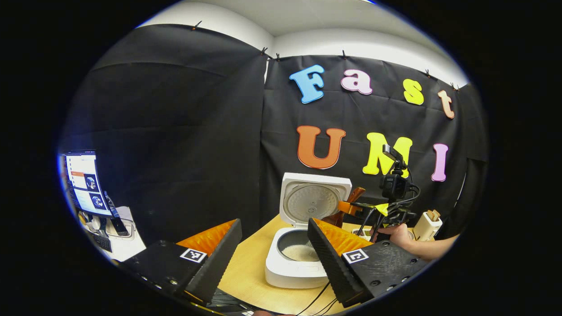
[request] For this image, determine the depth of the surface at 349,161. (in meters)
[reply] ~0.798m
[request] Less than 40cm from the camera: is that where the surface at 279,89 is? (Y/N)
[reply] N
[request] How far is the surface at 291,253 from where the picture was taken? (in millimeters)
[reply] ~411mm
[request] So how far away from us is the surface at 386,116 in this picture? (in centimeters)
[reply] ~69.4cm
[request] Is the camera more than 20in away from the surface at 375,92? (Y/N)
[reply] Y
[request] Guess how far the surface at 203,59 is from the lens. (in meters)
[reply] ~0.556m
